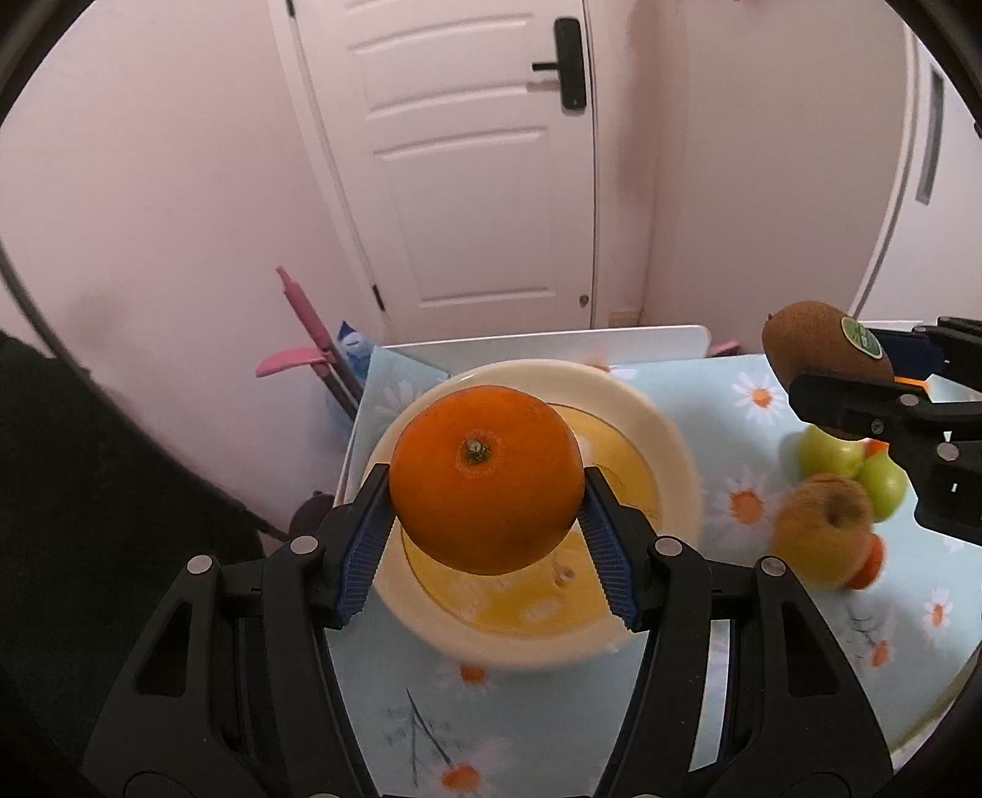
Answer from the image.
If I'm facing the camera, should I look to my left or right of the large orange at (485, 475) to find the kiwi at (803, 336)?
left
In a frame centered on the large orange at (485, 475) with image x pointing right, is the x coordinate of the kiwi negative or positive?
positive
